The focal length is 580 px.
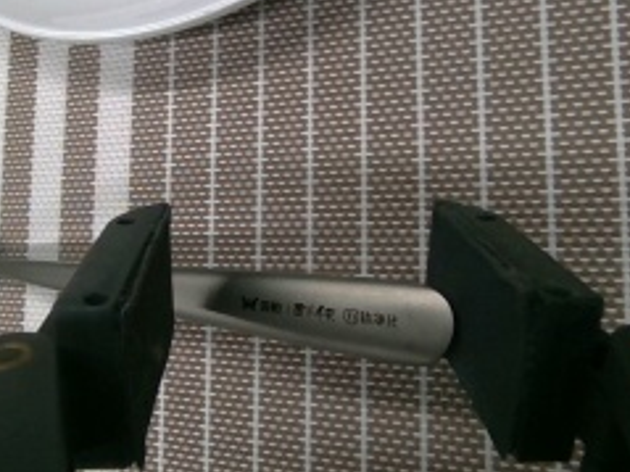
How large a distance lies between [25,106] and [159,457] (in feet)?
0.352

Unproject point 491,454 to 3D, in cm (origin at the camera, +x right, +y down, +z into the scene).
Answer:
(3.6, 4.5, 12.6)

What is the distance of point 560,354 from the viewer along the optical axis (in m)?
0.072

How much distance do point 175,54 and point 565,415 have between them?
0.123 meters

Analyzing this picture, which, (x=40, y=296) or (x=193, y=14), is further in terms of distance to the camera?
(x=40, y=296)

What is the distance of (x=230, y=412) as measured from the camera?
14.1cm

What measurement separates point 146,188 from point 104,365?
8.7 centimetres

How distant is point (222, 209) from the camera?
14.3 centimetres

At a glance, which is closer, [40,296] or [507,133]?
[507,133]

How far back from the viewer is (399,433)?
13.0cm

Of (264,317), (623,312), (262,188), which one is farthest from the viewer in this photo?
(262,188)

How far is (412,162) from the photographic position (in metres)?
0.132

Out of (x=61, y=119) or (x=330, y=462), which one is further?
(x=61, y=119)

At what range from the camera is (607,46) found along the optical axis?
0.123 m

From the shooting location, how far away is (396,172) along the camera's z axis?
0.133 metres

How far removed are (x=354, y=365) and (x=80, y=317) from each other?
7.8 centimetres

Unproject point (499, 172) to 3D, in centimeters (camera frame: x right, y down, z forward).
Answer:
(3.9, -1.4, 12.7)

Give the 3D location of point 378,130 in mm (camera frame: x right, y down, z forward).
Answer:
(14, -25, 134)

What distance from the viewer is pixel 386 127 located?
13.4 cm

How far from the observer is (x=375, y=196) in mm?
134

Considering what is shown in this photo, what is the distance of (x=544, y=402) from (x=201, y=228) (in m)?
0.093

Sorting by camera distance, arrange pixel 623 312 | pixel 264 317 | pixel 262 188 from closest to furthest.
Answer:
pixel 264 317, pixel 623 312, pixel 262 188

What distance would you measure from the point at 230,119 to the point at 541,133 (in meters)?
0.072
